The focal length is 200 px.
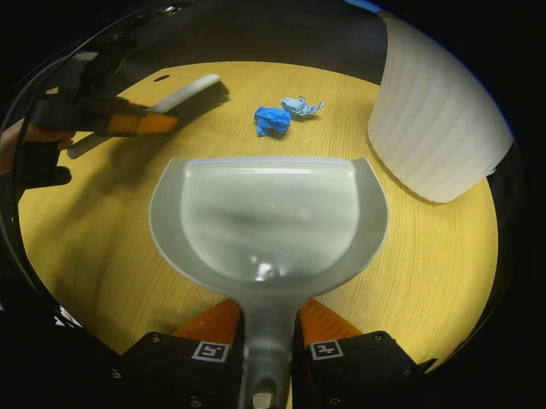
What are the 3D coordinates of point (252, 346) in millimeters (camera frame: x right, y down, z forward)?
(-12, 92, 85)

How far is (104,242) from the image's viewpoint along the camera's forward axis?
0.167m

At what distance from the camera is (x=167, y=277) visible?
15.5 cm

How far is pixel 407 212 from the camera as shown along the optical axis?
0.654 feet

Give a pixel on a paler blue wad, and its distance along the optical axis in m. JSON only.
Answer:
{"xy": [299, 105], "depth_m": 0.258}

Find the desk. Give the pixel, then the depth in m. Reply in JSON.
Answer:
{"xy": [99, 244], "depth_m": 0.166}

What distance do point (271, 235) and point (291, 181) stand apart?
0.062 metres

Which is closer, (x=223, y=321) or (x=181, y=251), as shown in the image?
(x=223, y=321)

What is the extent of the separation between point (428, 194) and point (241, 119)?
282mm

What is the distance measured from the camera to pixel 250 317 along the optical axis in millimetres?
103

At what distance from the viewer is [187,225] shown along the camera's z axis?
6.62 inches

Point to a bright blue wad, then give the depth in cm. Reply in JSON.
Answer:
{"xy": [273, 120], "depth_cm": 23.6}

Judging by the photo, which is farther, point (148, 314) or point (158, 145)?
point (158, 145)

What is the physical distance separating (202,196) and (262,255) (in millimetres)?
87

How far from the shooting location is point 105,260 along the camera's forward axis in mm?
157

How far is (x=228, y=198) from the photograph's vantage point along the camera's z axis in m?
0.183

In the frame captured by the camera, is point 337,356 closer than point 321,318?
Yes

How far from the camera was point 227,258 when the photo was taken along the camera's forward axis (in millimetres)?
156

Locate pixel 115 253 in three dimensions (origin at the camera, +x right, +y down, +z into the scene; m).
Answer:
(-0.176, 0.055, 0.162)

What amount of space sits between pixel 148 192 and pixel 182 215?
7.6 centimetres
